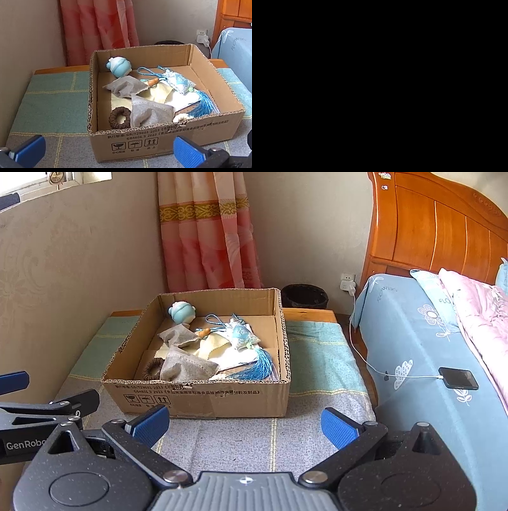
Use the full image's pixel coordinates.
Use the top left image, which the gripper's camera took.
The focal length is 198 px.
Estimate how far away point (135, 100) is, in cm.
34.6
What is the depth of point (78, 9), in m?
0.794
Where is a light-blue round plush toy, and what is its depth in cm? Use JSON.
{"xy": [119, 66], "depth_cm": 43.2}
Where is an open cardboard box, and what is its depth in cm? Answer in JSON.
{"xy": [165, 141], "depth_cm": 28.4}
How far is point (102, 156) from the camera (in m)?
0.294
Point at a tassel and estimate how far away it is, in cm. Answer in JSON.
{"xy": [179, 83], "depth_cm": 38.2}
